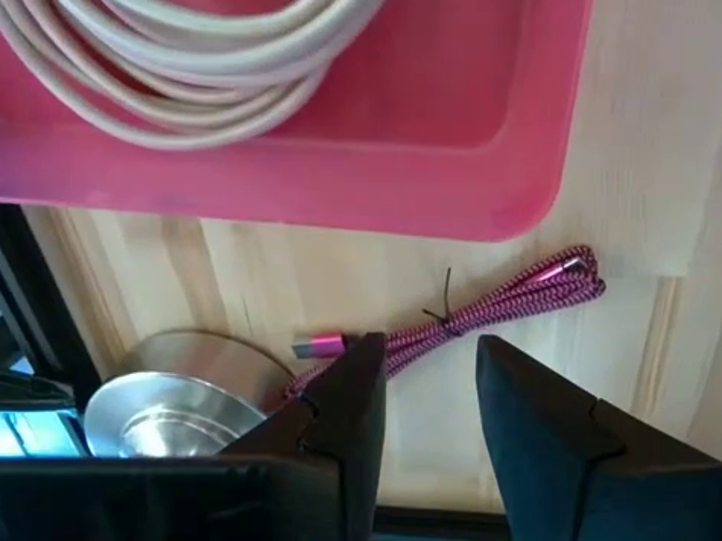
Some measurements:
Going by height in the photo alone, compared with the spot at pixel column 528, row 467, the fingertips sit higher.
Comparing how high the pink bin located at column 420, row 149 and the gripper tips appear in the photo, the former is higher.
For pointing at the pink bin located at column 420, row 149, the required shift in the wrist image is up.
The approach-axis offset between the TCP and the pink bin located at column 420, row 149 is 0.12 meters.
